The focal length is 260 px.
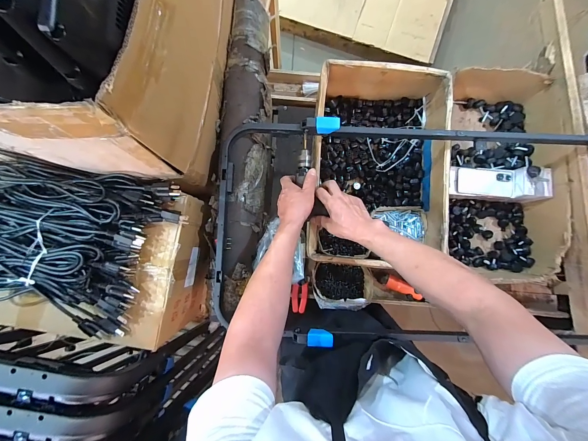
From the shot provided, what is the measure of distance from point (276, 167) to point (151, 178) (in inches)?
16.96

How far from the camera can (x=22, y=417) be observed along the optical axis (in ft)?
1.375

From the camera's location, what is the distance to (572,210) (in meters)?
0.705

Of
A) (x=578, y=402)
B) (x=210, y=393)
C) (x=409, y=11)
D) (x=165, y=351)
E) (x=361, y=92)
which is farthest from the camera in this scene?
(x=409, y=11)

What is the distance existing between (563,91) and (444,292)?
0.755 meters

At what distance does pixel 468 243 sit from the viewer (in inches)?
31.87

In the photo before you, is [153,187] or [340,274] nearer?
[153,187]

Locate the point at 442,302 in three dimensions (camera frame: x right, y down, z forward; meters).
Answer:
(0.240, 0.133, 0.425)

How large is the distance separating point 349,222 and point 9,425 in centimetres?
66.6

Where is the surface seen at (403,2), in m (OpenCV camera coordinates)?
(0.644, -1.283, 1.553)

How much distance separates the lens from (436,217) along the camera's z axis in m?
0.699

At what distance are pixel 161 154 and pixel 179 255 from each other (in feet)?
0.766

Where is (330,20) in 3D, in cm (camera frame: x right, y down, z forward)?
(21.4, -116.7, 154.0)

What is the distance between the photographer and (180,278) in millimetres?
611

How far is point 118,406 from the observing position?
1.669 feet

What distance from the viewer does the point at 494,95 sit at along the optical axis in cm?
84.5

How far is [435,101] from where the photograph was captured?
0.759 meters

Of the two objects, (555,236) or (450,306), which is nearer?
(450,306)

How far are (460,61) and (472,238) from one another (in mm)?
1323

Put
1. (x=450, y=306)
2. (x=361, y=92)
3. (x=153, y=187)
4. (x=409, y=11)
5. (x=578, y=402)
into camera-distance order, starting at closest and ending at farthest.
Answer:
(x=578, y=402)
(x=450, y=306)
(x=153, y=187)
(x=361, y=92)
(x=409, y=11)

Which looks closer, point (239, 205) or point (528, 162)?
point (239, 205)

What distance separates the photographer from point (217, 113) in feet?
2.201

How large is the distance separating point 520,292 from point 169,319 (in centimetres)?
106.3
